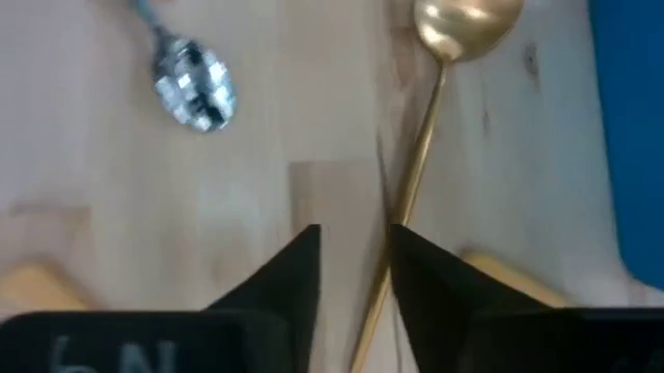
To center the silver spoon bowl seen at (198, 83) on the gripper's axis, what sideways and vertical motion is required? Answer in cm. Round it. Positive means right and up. [-7, 4]
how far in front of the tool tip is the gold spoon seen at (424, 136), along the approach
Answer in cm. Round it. 6
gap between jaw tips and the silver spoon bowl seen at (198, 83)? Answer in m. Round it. 0.10
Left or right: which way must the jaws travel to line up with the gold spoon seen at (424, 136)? right
